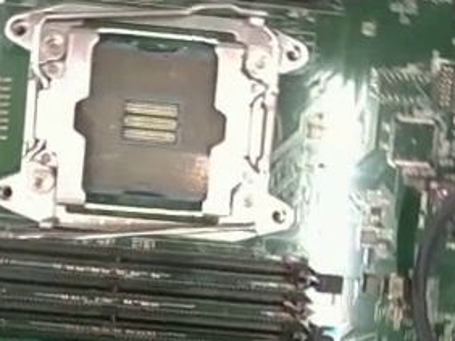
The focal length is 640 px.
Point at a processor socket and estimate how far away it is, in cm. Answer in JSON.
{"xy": [152, 102], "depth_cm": 21.6}
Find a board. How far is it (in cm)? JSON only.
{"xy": [407, 105], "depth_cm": 22.1}
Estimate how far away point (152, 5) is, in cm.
21.6
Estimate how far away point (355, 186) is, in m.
0.221
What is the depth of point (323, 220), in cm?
22.1
